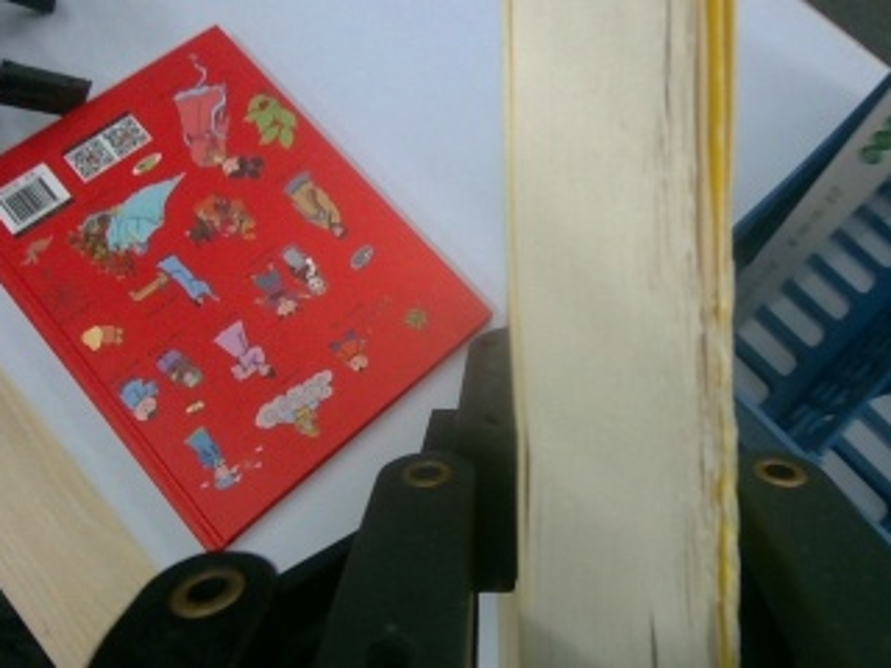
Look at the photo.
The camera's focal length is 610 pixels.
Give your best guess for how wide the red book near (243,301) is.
0.174 metres
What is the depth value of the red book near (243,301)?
0.309 metres
